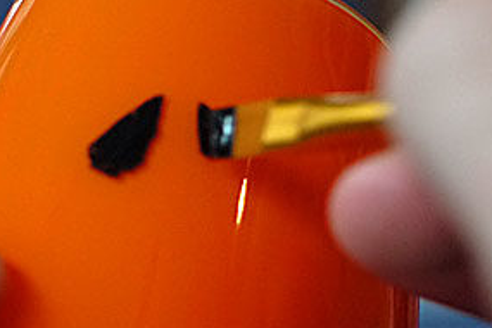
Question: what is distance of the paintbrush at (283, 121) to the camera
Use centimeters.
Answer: approx. 25.1 cm

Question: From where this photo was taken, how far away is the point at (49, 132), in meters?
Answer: approx. 0.261 m

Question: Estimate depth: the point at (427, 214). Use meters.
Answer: approx. 0.243 m

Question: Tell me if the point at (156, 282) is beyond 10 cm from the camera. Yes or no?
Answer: yes

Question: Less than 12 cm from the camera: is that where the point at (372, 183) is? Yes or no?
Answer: no

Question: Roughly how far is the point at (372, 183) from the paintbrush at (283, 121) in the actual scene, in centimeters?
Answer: approx. 2.0 cm

